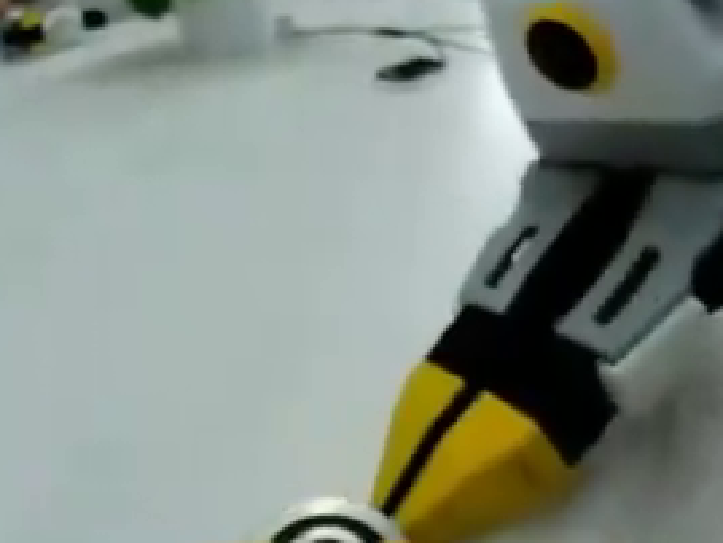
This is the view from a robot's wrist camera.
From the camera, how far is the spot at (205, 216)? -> around 30.6 centimetres
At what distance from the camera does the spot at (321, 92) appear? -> around 53.2 centimetres
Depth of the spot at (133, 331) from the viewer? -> around 21.8 centimetres
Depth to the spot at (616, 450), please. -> around 17.3 centimetres
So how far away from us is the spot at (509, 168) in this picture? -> around 37.8 centimetres
